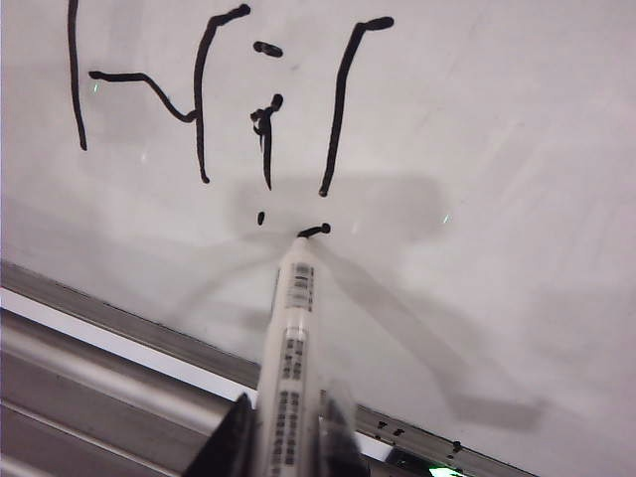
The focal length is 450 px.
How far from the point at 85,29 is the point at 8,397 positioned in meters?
0.18

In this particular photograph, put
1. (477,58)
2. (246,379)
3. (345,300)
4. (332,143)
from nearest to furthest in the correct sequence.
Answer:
1. (477,58)
2. (332,143)
3. (345,300)
4. (246,379)

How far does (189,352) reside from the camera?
23.0 cm

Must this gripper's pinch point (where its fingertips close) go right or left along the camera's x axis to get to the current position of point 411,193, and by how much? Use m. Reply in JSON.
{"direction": "right", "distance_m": 0.040}

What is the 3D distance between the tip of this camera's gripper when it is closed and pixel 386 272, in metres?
0.08

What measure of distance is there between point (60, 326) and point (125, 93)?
5.60 inches

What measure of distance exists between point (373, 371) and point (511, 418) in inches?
2.50

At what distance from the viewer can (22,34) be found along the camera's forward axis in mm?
162

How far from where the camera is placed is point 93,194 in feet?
0.63

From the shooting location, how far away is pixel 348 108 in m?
0.15

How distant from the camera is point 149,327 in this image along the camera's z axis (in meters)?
0.23

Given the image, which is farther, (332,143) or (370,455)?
(370,455)

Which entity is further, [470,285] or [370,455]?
[370,455]

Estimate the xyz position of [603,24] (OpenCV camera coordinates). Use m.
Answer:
(0.072, -0.055, 0.117)

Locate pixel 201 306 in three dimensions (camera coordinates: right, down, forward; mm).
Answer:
(-58, 32, 214)

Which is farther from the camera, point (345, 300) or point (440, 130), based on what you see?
point (345, 300)

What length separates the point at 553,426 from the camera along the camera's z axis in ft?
0.65

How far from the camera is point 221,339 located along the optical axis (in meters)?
0.22

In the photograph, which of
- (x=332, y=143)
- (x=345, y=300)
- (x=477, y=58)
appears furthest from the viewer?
(x=345, y=300)

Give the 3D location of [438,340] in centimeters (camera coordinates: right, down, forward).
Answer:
(4.7, 4.2, 18.8)

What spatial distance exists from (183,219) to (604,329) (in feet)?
0.55

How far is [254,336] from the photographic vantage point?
0.22 m

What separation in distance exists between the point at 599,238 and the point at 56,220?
0.22 meters

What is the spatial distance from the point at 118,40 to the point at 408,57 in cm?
9.8

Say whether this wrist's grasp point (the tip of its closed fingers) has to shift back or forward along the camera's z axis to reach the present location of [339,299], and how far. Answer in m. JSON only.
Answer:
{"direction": "forward", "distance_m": 0.079}

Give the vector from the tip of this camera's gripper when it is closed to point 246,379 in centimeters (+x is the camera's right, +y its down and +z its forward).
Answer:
(-3.0, 2.6, 11.7)

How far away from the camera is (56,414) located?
21.9cm
